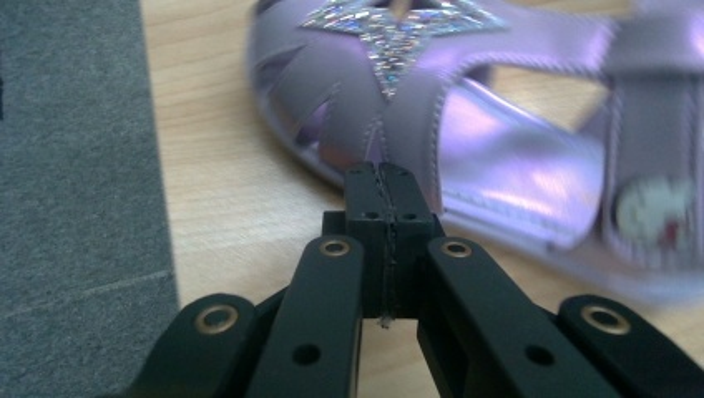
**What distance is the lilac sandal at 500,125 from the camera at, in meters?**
0.115 meters

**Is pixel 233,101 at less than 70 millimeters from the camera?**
no

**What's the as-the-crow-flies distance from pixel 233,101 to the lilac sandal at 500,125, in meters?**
0.093 meters

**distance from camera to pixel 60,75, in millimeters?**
775 millimeters

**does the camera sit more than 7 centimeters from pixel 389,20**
yes

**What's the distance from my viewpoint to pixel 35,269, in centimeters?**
64.6 centimeters

